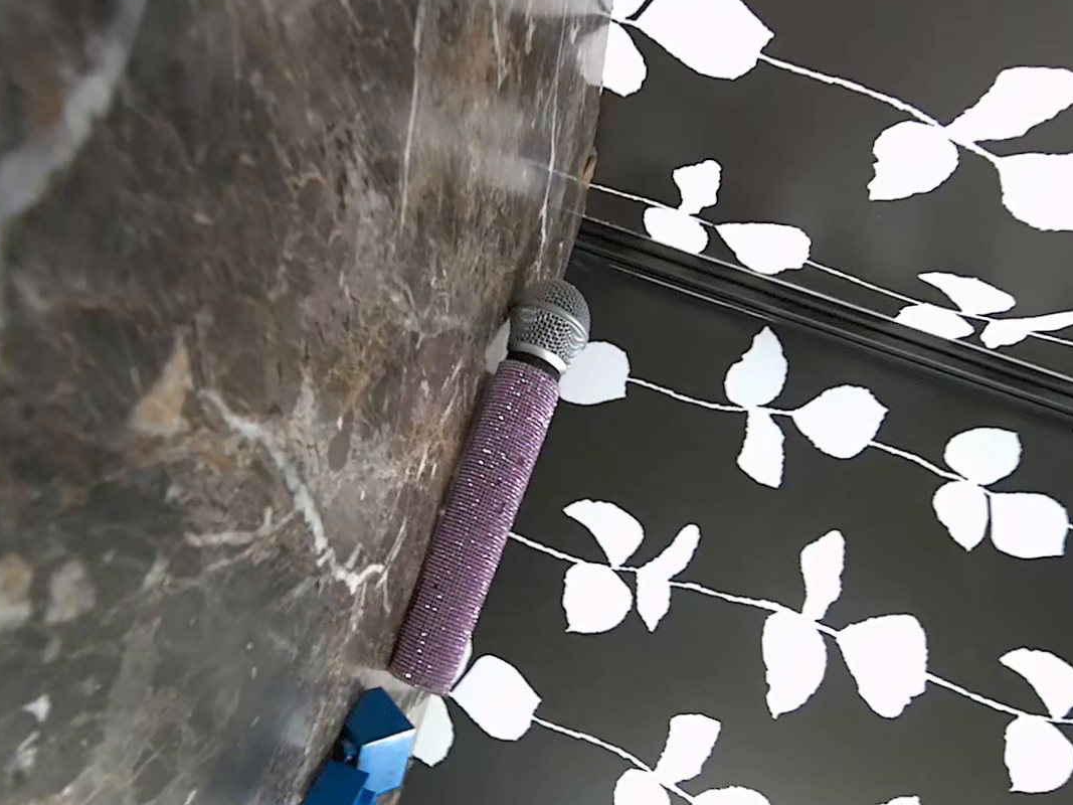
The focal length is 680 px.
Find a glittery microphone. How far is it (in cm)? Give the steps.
Pixel: (549, 308)
Endpoints: (420, 686), (564, 282)
Apparent size = √((564 - 420)² + (686 - 282)²) = 429 px
Real size ≈ 23.4 cm
Distance from the camera = focal length × real size / apparent size = 680 × 23.4 / 429 = 37.1 cm
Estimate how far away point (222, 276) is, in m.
0.108
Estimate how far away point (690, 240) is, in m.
0.754
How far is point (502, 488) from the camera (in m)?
0.390
